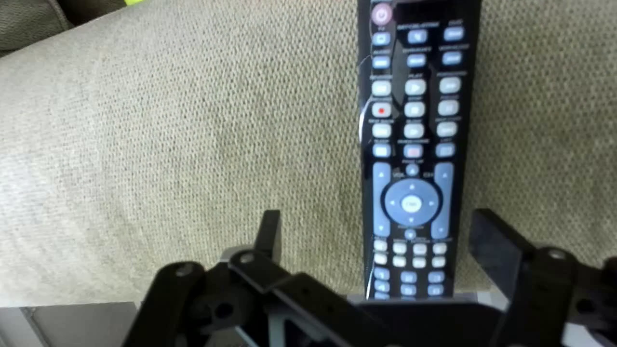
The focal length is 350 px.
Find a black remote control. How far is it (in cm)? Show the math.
Position in the image: (416, 34)
Edges: (361, 149), (465, 149)
Apparent size = 465 - 361 = 104 px
True size ≈ 4.7 cm
Depth = focal length * true size / apparent size = 350 * 4.7 / 104 = 15.8 cm
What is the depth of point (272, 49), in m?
0.21
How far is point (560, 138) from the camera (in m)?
0.17
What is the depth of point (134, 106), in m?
0.24
